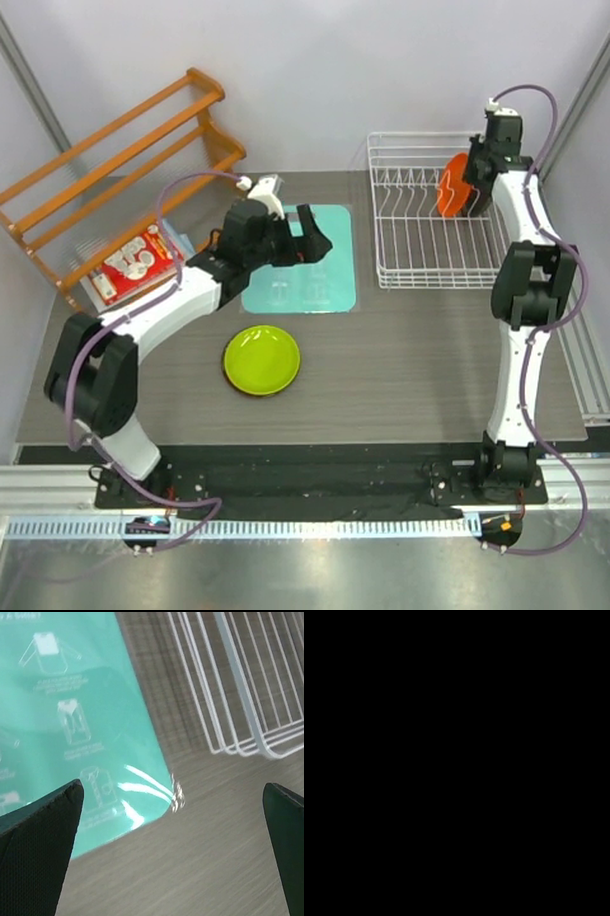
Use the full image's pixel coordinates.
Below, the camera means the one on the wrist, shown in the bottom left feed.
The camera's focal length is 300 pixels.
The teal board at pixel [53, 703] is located 20.0 cm from the end effector's fingertips.
